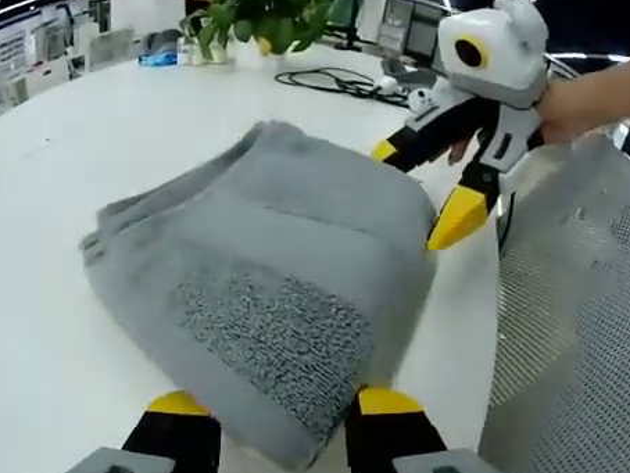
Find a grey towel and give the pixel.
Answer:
(265,264)

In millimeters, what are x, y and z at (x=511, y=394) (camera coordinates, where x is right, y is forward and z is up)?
(127, 135, -96)

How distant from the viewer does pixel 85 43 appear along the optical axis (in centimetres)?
150.8

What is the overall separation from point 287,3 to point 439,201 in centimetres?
55.5

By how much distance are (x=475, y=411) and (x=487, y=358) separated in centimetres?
4.2

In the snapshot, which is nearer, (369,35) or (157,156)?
(157,156)

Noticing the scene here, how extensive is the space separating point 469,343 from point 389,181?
12.2 cm

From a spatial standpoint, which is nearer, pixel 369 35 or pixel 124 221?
pixel 124 221

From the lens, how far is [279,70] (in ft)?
2.19

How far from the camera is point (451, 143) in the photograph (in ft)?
0.72

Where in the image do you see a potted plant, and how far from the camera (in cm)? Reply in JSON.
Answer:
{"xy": [265, 7], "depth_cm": 50.2}

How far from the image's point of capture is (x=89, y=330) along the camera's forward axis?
125 mm

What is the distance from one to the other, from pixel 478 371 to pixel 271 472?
0.14 metres

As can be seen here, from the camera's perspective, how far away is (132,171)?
0.808ft

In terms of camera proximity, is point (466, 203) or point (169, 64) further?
point (169, 64)

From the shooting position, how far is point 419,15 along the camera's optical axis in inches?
183.13

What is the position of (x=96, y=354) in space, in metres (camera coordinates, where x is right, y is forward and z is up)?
(-0.118, 0.117, -0.062)

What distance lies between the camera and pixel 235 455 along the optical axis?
0.10 metres

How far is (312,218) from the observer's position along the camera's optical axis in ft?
0.53
